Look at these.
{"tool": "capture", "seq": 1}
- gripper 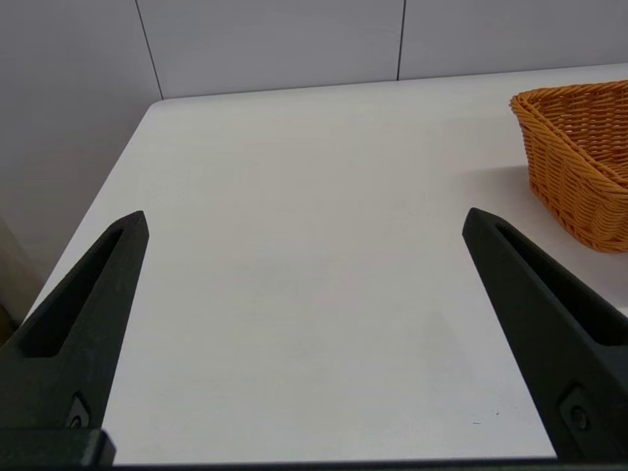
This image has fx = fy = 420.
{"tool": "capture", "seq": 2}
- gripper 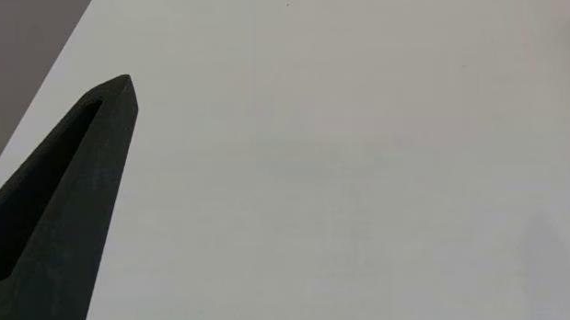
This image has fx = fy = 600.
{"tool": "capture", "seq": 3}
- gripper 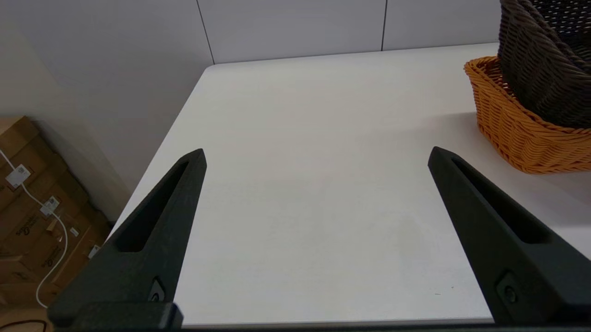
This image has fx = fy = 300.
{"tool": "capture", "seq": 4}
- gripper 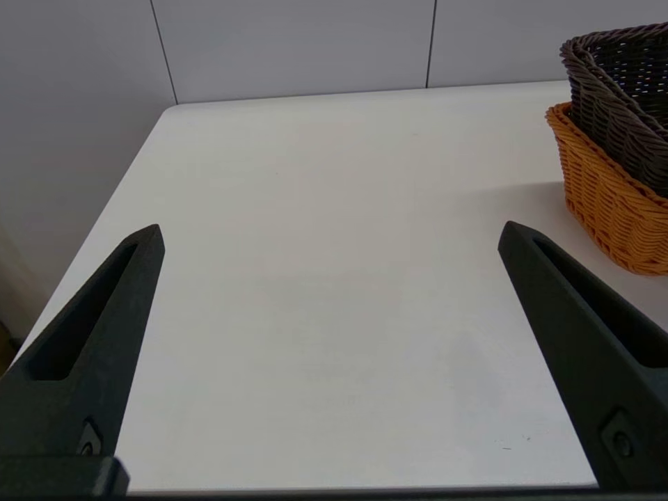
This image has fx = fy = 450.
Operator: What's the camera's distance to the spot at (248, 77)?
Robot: About 27.1 inches
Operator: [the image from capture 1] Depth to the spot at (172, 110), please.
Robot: About 26.2 inches
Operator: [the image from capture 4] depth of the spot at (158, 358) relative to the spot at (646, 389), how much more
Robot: About 10.3 inches
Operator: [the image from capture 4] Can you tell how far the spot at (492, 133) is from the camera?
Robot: About 23.8 inches
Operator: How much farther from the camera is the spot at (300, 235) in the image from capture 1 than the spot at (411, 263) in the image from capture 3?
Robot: 5.1 inches
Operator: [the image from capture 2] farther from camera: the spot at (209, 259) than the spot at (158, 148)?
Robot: Nope
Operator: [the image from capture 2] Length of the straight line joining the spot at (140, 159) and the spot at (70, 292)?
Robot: About 13.0 inches
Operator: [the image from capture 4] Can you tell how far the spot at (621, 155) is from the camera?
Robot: About 14.6 inches
